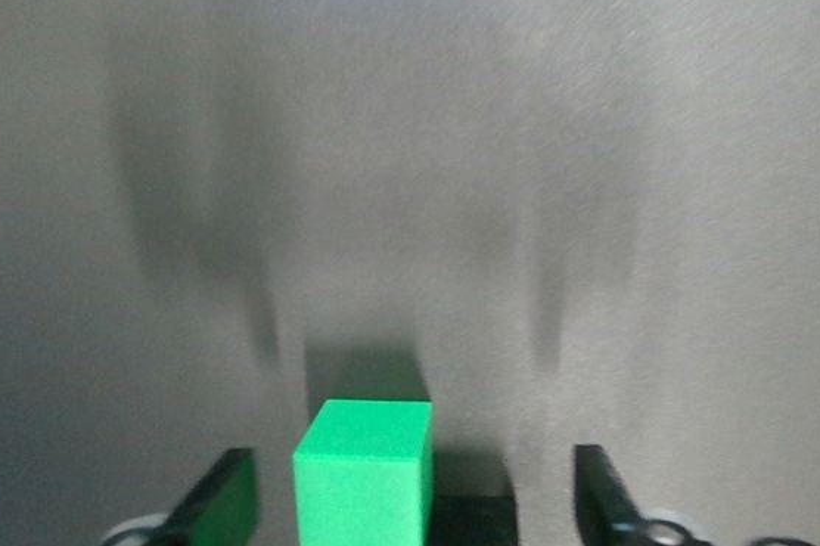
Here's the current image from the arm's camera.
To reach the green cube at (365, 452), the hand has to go left.
